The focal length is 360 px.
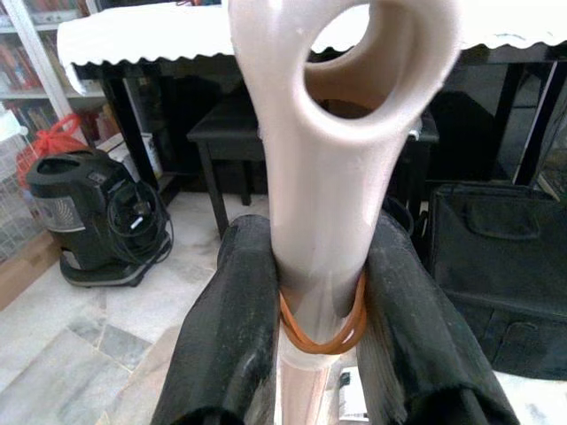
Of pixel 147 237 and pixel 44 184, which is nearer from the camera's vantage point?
pixel 44 184

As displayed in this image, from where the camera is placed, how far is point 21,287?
1.171 m

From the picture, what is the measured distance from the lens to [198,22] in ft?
2.990

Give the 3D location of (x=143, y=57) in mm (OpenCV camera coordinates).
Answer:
(-394, -417, 988)

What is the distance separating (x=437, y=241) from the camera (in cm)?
88.8

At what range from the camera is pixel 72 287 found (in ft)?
3.856

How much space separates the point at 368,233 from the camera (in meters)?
0.069

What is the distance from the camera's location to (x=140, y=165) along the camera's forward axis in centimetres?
131.5

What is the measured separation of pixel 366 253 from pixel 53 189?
1133 mm

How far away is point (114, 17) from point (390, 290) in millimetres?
1208

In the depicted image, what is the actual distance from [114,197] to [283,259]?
41.90 inches

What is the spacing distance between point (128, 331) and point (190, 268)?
26.9 centimetres

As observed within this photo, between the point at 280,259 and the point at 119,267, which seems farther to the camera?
the point at 119,267

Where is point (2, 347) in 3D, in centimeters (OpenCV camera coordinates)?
(-79.7, 38.5, 100.7)

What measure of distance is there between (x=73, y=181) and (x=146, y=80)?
523 millimetres

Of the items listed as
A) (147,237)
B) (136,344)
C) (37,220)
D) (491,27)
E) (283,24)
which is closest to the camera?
(283,24)

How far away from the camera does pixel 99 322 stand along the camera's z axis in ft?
3.441

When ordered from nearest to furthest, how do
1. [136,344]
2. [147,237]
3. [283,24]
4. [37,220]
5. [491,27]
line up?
[283,24]
[491,27]
[136,344]
[147,237]
[37,220]

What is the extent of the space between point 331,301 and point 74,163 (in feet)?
3.796

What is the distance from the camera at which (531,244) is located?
86.1 centimetres

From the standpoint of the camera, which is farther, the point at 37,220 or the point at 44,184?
the point at 37,220

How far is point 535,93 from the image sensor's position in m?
1.092

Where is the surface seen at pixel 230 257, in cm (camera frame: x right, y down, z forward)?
(-1.1, 0.9, 7.3)
